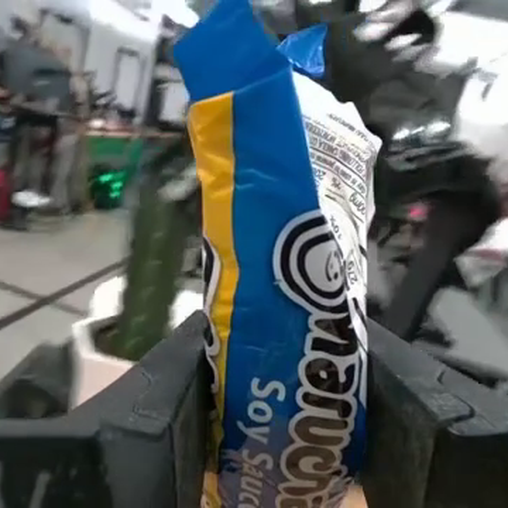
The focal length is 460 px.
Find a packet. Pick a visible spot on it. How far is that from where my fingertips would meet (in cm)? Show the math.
Where the fingertips would meet: pixel (276, 338), depth ≈ 11.0 cm
Packet: pixel (265, 402), depth ≈ 8.0 cm
Ahead = object depth - fingertip depth = 8.0 - 11.0 = -3.0 cm
Right of the fingertips ≈ -0.5 cm
Down from the fingertips ≈ 0.6 cm
Total distance = √(ahead² + right² + down²) = √((-3.0)² + (-0.5)² + 0.6²) = 3.1 cm
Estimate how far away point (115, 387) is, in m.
0.069
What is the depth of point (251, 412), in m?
0.080
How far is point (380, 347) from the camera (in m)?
0.084
